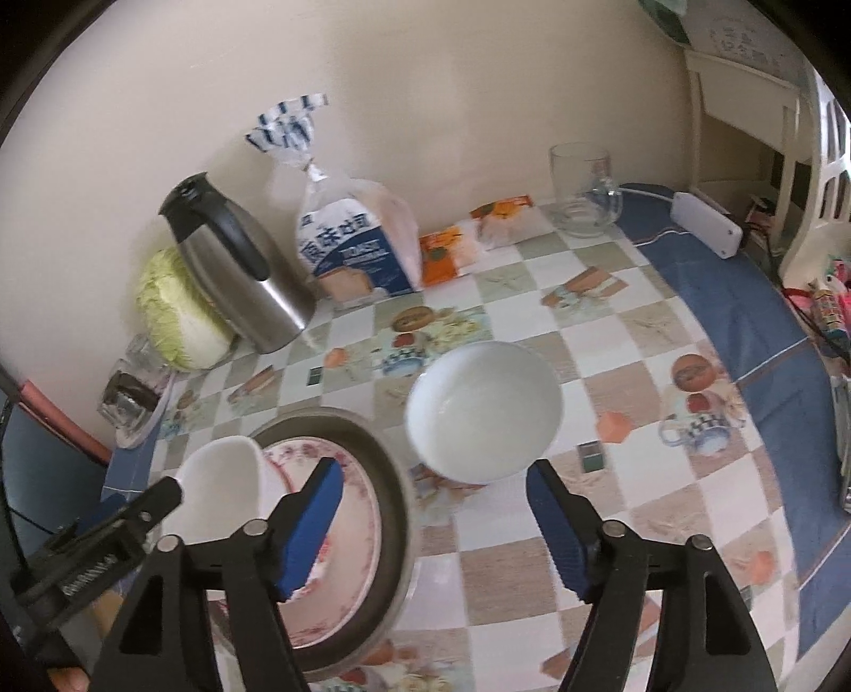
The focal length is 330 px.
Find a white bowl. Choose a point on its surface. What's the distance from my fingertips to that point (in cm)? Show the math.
Where the fingertips would meet: at (434, 464), depth ≈ 12.9 cm
White bowl: at (483, 412), depth ≈ 25.7 cm
Forward = object depth − fingertip depth = 25.7 − 12.9 = 12.8 cm
Right of the fingertips ≈ 4.0 cm
Down from the fingertips ≈ -0.7 cm
Total distance = √(forward² + right² + down²) = √(12.8² + 4.0² + (-0.7)²) = 13.4 cm
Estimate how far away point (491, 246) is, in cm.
40.5
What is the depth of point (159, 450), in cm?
41.0
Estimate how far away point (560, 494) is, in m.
0.09
